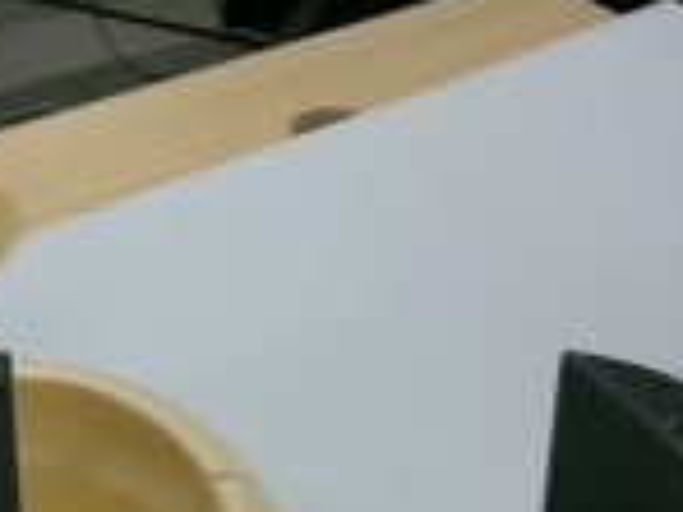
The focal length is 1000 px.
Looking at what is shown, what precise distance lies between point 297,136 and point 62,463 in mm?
312

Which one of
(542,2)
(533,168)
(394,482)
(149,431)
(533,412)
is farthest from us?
(542,2)

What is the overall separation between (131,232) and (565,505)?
0.293m

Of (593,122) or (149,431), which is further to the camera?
(593,122)

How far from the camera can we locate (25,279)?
0.348 m

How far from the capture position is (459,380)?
0.346 meters

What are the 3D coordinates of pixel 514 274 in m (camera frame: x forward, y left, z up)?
(0.398, -0.065, -0.008)

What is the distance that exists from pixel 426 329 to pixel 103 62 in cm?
153.5

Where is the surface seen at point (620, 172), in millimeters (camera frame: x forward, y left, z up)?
(467, -121, 35)

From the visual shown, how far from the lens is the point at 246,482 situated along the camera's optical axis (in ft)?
0.568

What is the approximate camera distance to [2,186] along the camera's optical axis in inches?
16.58

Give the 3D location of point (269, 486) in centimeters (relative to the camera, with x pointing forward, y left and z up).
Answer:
(29.4, 2.1, -6.9)

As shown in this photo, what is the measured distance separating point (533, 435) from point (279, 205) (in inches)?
5.53

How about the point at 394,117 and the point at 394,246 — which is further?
the point at 394,117

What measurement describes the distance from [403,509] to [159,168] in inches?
8.60

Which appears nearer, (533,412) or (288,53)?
(533,412)

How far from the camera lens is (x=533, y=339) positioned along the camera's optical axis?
370mm

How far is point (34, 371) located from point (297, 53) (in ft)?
1.304

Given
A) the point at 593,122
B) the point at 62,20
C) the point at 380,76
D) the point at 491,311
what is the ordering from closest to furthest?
the point at 491,311 → the point at 593,122 → the point at 380,76 → the point at 62,20

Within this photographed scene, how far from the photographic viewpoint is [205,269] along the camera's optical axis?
0.368m

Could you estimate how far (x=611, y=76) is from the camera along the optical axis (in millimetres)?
536

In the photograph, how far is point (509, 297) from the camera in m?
0.386

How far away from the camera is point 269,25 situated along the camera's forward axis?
1.585 m
